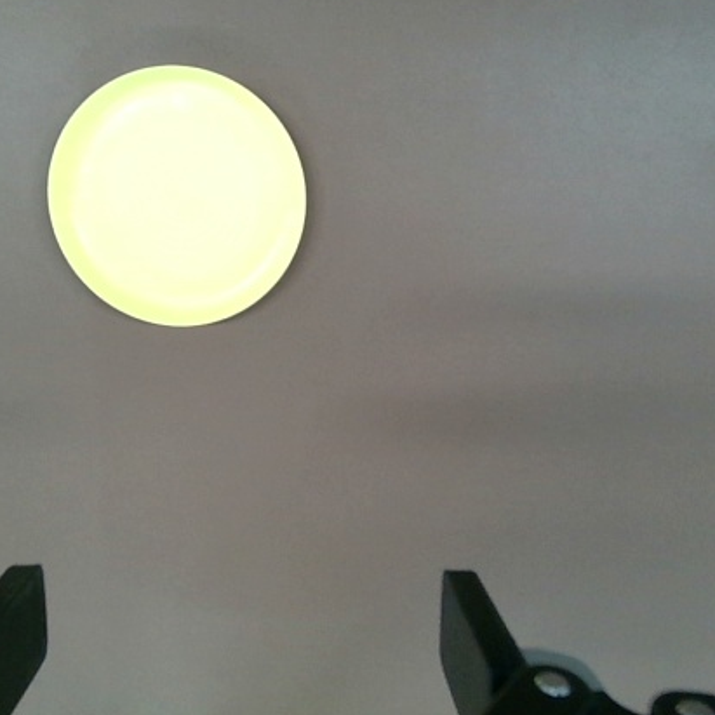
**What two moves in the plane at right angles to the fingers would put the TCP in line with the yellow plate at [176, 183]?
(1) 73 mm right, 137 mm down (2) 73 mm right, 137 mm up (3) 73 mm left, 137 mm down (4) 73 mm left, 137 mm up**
(4)

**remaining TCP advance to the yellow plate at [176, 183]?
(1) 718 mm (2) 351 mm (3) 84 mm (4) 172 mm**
(2)

